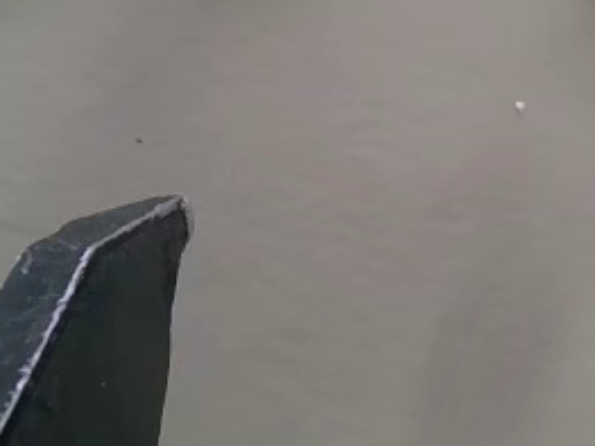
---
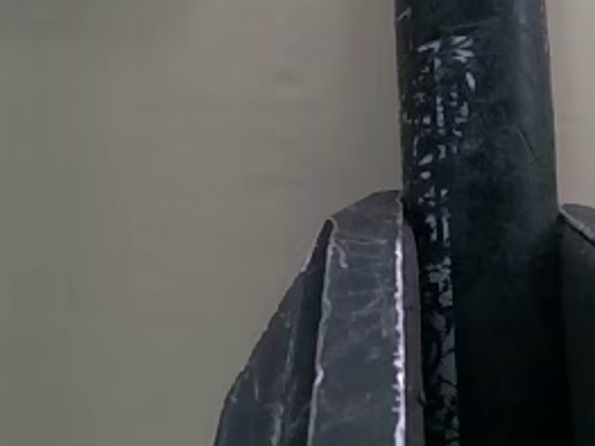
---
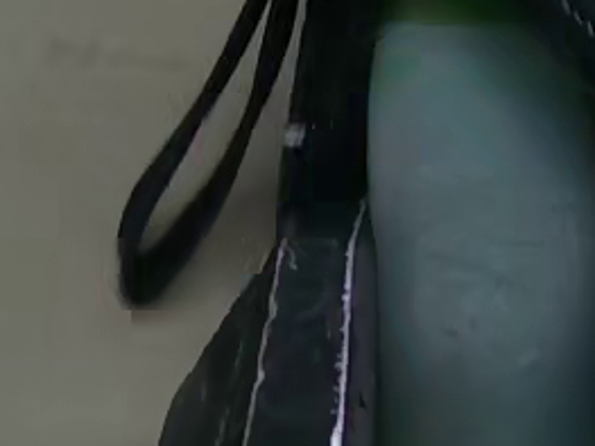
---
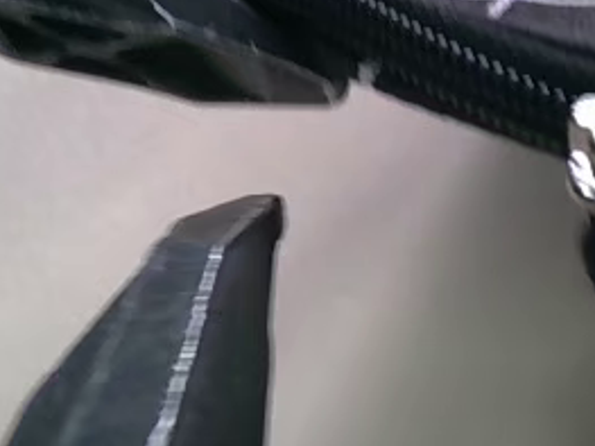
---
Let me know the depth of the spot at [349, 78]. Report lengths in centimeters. 10.7 cm
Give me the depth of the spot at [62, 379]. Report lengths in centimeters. 6.9 cm
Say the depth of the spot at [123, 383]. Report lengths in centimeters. 6.6 cm
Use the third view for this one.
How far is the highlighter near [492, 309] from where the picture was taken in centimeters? 8.0 cm
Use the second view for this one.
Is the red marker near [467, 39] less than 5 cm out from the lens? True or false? false
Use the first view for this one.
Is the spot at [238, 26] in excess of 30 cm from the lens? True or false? false
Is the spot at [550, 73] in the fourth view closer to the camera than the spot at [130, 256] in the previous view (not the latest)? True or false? true
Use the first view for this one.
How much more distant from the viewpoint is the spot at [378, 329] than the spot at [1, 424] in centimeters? 10.2 cm
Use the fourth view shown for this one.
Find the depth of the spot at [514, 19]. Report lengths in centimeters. 9.0 cm
